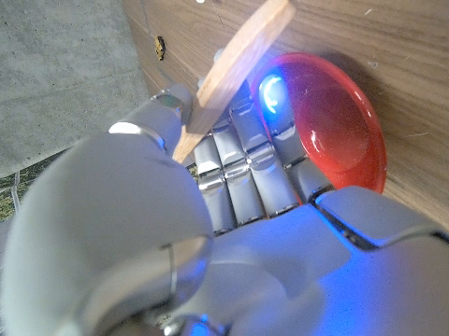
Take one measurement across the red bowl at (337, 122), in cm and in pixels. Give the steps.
Real size ~ 12.3 cm
Opposite edges: (275, 58), (385, 178)
Apparent size = sqrt((385 - 275)**2 + (178 - 58)**2) = 163 px
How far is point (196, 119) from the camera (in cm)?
12.0
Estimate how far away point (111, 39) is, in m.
0.722
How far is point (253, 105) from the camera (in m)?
0.129
